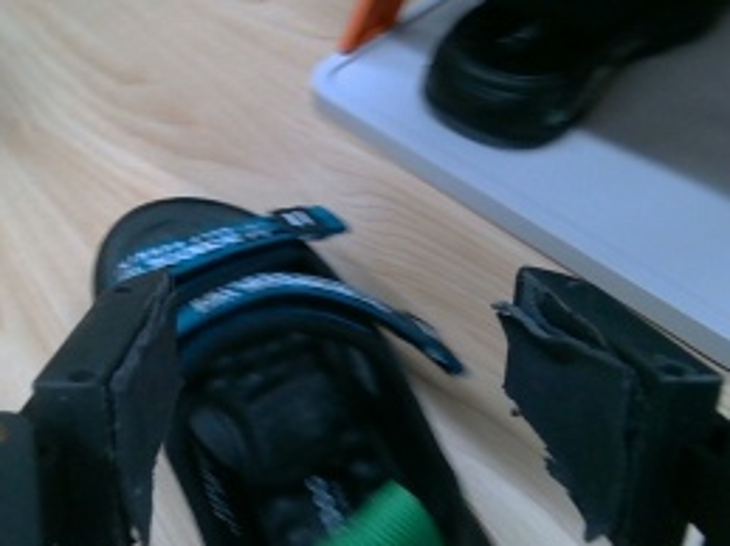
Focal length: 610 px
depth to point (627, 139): 11.0 inches
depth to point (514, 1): 9.9 inches
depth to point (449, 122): 11.4 inches
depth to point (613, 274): 9.3 inches
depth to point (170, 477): 7.9 inches
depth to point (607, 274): 9.4 inches
